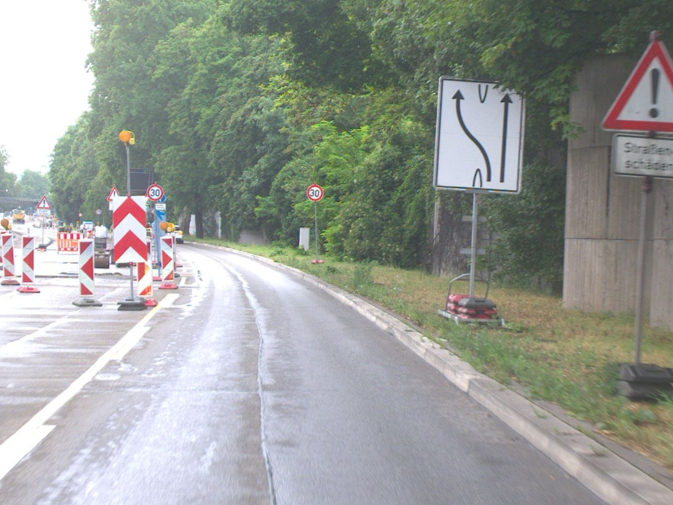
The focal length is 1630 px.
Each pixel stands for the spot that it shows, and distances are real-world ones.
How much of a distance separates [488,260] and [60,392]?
80.0 ft

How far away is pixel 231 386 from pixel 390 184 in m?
47.1

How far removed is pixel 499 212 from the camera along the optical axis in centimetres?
3736

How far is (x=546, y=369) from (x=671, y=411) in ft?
13.8

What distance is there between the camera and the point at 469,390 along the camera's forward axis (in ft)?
50.3

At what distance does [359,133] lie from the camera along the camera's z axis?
65167 mm

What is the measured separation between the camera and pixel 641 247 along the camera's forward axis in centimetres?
2610

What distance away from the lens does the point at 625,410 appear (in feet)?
39.4

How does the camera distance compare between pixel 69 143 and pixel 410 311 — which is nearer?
pixel 410 311

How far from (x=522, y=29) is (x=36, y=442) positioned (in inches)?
495

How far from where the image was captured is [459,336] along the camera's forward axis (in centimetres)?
2084

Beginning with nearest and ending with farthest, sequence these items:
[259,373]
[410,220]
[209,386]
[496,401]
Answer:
[496,401] → [209,386] → [259,373] → [410,220]

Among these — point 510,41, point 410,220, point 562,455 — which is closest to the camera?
point 562,455

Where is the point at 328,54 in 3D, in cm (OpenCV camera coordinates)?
(-24, -580, 4818)

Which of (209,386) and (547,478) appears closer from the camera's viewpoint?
(547,478)

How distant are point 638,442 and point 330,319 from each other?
16.0 meters

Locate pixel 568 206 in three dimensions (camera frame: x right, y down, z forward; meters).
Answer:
(4.57, -0.90, 32.18)

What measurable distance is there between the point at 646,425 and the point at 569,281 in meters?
21.9

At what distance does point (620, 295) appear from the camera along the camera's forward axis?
26.5m

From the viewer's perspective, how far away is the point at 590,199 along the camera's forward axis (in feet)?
90.0

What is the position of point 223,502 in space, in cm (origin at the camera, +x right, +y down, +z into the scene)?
(-62, 137, 896)

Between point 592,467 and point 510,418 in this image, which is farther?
point 510,418

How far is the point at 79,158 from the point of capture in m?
29.4
